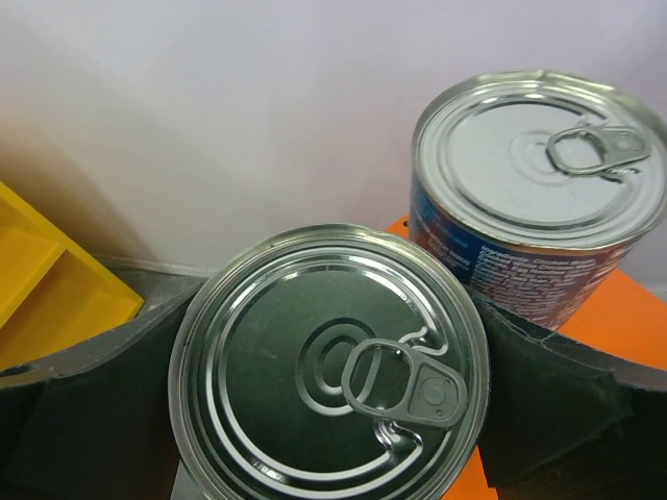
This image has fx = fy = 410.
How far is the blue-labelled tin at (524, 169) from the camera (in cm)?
14.3
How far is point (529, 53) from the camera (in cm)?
29.7
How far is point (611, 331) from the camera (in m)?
0.21
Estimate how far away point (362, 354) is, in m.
0.10
